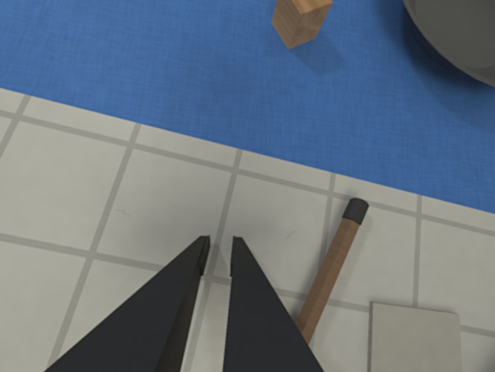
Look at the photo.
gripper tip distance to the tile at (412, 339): 11.3 cm
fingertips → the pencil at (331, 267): 5.6 cm
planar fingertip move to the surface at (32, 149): Left 9.6 cm / up 4.2 cm
